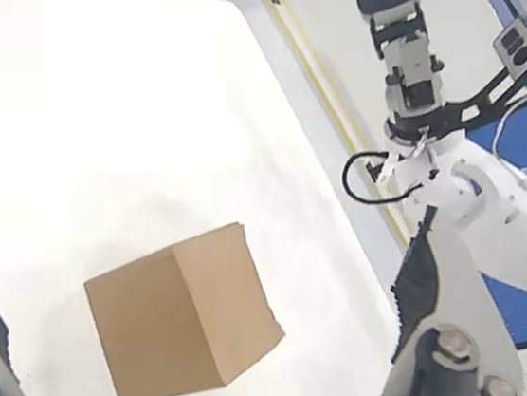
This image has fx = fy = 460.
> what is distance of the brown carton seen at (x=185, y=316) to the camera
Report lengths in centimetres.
24.5 cm
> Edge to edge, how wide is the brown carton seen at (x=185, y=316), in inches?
4.1 in
